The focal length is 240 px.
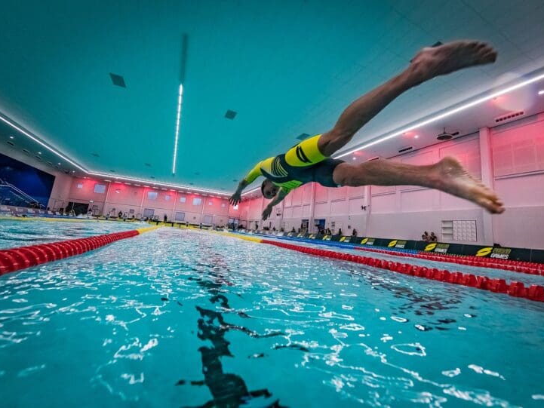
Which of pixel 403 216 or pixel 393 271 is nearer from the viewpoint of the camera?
pixel 393 271

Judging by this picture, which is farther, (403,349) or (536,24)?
(536,24)

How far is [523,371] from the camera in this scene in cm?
118

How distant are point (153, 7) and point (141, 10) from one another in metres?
0.41

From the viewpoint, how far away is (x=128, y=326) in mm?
1385

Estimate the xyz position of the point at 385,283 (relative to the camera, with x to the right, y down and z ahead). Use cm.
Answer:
(155, 109, 331)

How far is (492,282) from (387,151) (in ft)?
40.7

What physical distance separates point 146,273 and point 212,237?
10378 mm

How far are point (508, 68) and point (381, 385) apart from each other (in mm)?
10649

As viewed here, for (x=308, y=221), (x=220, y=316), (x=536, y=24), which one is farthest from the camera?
(x=308, y=221)

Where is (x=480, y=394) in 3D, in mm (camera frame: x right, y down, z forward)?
(835, 765, 968)

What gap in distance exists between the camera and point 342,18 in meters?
6.26

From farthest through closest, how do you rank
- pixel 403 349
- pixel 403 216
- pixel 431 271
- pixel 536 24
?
1. pixel 403 216
2. pixel 536 24
3. pixel 431 271
4. pixel 403 349

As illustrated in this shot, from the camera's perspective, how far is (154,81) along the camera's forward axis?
9761 millimetres

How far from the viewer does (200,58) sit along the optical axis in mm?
8190

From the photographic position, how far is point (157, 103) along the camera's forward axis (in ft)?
37.3

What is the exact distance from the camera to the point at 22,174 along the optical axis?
2146 centimetres

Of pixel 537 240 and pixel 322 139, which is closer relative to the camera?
pixel 322 139

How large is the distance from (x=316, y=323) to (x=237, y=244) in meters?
7.55

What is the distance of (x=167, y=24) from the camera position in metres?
6.95

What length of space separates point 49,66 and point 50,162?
1738 centimetres

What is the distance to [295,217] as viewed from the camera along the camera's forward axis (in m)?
25.0

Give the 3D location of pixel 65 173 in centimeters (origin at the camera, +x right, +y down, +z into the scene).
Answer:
(-2269, -340, 2717)
